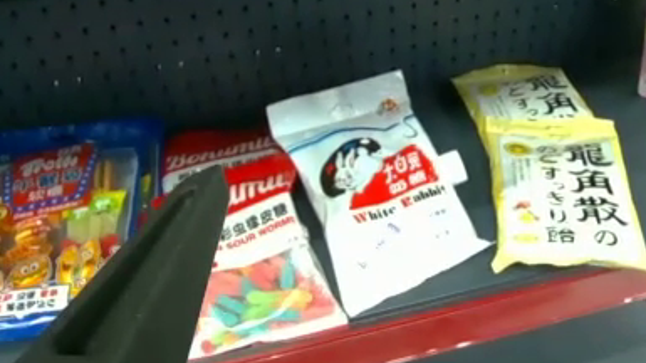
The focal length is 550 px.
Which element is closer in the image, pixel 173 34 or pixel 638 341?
pixel 173 34

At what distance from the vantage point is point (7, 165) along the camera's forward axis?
567 millimetres

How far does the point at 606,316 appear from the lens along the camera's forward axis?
0.82 m

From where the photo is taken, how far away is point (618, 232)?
44.4cm

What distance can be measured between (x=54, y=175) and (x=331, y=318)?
29.5 cm

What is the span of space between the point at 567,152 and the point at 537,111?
7.1cm

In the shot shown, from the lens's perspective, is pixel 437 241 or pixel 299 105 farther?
pixel 299 105

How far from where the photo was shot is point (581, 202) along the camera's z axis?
47.0cm

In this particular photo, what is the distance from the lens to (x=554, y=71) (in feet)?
2.06

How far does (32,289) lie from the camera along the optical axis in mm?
461

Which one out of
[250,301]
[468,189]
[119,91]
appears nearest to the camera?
[250,301]

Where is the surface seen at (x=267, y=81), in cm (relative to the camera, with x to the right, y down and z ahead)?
(-5.7, -10.6, 61.8)

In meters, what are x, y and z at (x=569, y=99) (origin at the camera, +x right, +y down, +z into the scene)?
(0.271, -0.090, 0.582)

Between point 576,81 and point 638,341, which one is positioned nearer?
point 576,81

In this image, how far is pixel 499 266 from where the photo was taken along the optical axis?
0.45 m

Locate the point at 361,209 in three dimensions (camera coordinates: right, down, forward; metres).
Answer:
(0.034, 0.025, 0.475)

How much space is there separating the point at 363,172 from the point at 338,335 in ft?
0.48

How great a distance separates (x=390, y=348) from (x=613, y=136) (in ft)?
1.04

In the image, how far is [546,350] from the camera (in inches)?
31.18

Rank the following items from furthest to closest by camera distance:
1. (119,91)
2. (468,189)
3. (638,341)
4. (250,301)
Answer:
(638,341)
(119,91)
(468,189)
(250,301)

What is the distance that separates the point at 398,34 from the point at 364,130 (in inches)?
5.50

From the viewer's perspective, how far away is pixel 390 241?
46.2 cm

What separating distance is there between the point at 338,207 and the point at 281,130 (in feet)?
0.35
